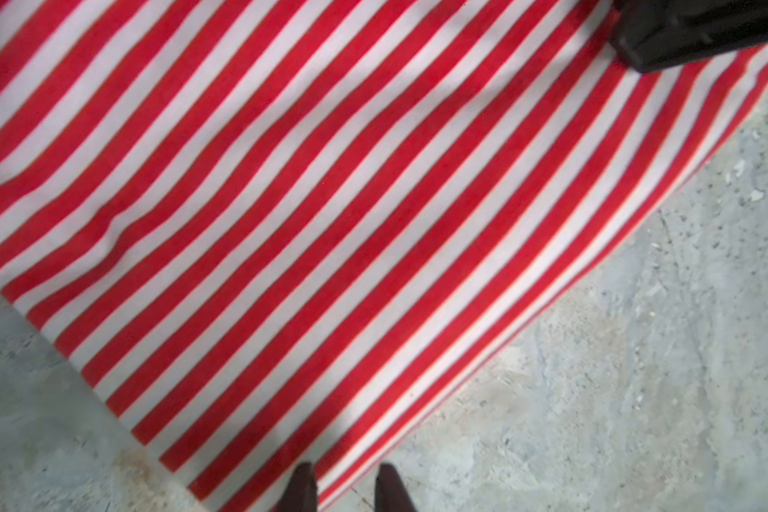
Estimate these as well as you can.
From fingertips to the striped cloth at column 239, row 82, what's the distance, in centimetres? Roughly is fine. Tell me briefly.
It measures 9 cm.
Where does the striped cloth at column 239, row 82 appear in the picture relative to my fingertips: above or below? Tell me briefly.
In the picture, the striped cloth at column 239, row 82 is above the fingertips.
